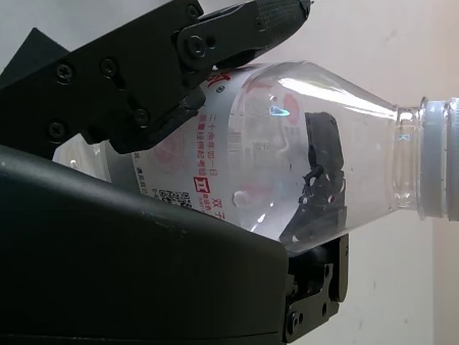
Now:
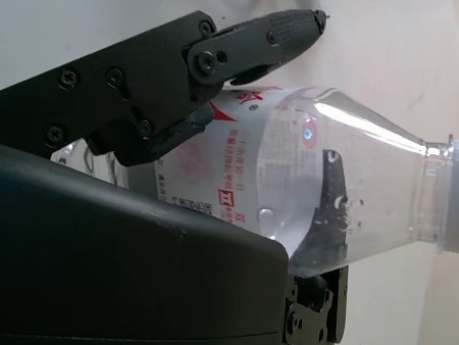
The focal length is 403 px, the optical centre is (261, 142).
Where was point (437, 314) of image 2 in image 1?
[440, 248]
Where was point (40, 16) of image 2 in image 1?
out of view
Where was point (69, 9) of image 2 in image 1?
out of view
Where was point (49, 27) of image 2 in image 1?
out of view
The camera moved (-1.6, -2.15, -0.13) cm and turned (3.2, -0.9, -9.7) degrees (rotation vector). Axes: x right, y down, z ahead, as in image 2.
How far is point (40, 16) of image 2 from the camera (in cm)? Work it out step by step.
Match in image 1: out of view, so can't triangulate
Estimated depth ≈ 18.1 cm
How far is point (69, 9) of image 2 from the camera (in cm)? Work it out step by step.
Match in image 1: out of view, so can't triangulate
Estimated depth ≈ 19.1 cm
